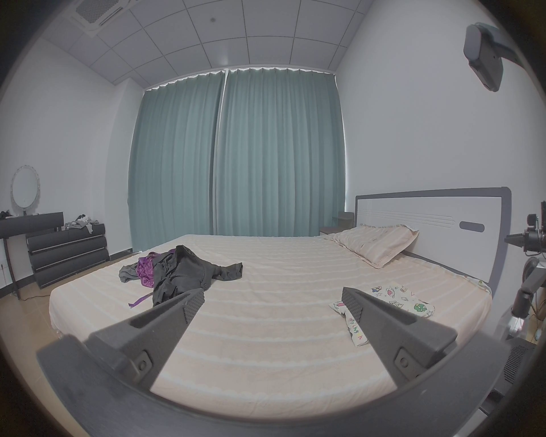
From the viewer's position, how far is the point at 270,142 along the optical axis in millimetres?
1761

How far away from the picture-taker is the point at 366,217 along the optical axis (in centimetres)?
135.9

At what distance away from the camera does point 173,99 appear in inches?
64.41

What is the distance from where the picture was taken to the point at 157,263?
529mm

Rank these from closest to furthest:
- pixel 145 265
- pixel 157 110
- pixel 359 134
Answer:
1. pixel 145 265
2. pixel 359 134
3. pixel 157 110

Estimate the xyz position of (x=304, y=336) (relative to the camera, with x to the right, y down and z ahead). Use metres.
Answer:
(0.084, 0.312, 0.321)

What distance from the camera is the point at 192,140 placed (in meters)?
1.715

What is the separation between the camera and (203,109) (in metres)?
1.678

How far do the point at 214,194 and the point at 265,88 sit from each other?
1.683 meters

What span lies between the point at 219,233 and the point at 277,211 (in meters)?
0.794

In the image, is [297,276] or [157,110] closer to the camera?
[297,276]

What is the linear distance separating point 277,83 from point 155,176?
7.352 ft

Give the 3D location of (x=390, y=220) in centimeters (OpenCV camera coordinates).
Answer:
(96.1, 1.4, 101.1)

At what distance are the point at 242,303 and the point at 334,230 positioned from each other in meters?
1.601

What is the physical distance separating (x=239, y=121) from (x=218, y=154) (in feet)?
1.746

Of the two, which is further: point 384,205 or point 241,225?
point 241,225

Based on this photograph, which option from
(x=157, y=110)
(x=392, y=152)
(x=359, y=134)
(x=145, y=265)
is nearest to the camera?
(x=145, y=265)

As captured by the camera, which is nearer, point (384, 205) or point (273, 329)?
point (273, 329)

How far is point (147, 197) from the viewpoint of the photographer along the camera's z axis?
1758 millimetres

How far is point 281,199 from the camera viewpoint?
6.028ft

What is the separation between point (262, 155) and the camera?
5.827 feet

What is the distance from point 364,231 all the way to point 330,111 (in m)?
1.739

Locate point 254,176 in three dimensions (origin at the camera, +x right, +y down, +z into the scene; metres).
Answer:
(-0.225, -0.531, 1.801)
